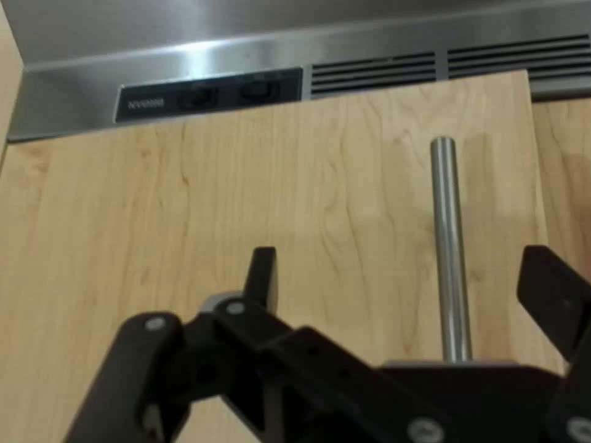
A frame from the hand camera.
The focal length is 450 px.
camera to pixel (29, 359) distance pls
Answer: About 28.8 cm
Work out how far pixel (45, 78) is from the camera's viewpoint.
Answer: About 38.0 cm
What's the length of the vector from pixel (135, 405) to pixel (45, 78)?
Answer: About 37.5 cm
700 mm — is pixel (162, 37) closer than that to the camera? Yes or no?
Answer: Yes
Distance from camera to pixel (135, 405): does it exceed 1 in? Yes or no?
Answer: Yes
